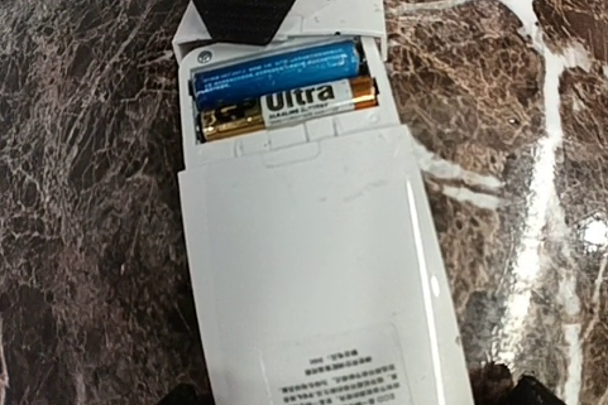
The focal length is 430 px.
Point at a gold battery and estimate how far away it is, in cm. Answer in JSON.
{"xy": [286, 107], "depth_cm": 10.0}
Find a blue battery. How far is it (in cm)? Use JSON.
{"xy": [229, 85], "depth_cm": 10.1}
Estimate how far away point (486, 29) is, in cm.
12.2
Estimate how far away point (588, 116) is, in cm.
11.4
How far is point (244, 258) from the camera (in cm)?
8.9
